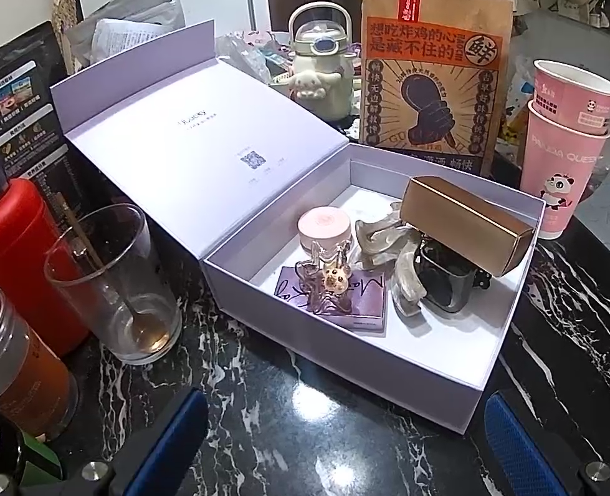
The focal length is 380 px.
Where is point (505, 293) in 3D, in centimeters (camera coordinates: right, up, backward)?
(17.4, -3.7, -30.1)

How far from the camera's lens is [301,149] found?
38.7cm

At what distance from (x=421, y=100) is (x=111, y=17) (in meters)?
0.515

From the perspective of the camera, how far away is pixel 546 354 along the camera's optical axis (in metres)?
0.253

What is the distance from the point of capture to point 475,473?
0.197 m

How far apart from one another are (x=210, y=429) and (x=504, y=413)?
21.6 centimetres

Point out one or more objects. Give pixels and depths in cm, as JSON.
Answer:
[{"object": "lavender box", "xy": [469, 393], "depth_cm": 19.0}]

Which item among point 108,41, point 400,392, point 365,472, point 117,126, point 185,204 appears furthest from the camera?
point 108,41

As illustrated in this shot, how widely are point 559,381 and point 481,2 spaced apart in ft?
1.125

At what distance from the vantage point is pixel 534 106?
0.295m

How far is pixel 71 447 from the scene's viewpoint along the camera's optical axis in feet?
0.777

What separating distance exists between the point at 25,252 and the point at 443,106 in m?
0.412

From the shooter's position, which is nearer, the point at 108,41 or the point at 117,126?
the point at 117,126

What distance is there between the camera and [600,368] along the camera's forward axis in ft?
0.761

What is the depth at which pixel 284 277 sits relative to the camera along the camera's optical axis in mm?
322

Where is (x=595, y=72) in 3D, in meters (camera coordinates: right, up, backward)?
(1.573, 1.048, -1.515)

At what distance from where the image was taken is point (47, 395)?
9.18 inches

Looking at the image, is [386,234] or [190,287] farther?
[190,287]
